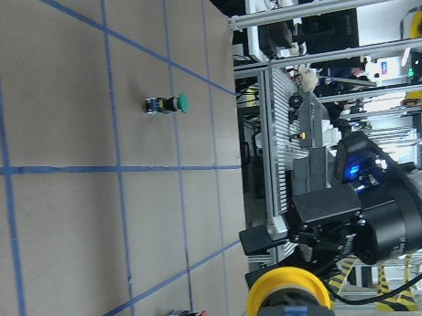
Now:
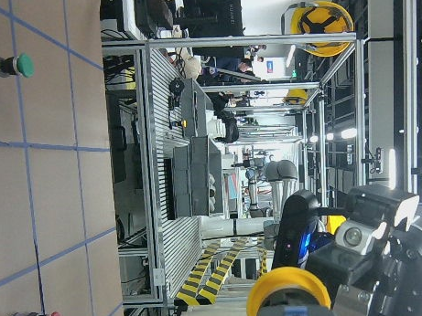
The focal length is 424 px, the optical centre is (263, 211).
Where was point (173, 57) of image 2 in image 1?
[291, 72]
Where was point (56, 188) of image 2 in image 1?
[201, 203]
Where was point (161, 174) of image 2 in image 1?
[282, 185]
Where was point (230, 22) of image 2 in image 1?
[346, 33]
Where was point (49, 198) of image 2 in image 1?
[196, 212]
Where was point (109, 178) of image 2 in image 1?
[240, 192]
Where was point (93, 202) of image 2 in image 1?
[228, 214]
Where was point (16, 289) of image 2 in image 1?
[173, 289]
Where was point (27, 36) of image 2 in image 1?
[179, 75]
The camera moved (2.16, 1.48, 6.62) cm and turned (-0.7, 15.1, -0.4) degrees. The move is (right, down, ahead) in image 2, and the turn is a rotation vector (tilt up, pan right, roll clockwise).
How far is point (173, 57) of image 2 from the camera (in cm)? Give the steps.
Match in image 1: (291, 72)
Lens distortion: small
Without the rotation = (291, 72) rotated by (0.7, -15.1, 0.4) degrees = (179, 64)
Shift in y = 64 - 57 = 7 px, too small to triangulate
Depth by eye ≈ 238.8 cm
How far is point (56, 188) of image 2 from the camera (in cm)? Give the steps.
Match in image 1: (201, 203)
Lens distortion: small
Without the rotation = (201, 203) rotated by (0.7, -15.1, 0.4) degrees = (79, 196)
Shift in x = 79 - 56 = 23 px
Pixels from centre = 79 - 263 = -184 px
Depth = (focal length × move right - pixels from centre × move ahead) / shift = (424 × 2.16 - (-184) × 6.62) / 23 = (915.84 - (-1218.08)) / 23 = 2133.92 / 23 = 92.8 cm
